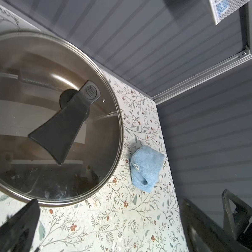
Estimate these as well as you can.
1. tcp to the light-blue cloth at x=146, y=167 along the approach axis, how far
27.7 centimeters more.
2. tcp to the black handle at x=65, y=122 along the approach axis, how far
9.0 centimeters more.
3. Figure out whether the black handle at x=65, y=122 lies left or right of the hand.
left
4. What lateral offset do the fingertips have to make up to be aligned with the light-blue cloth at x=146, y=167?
Something like 11.4 centimeters right.
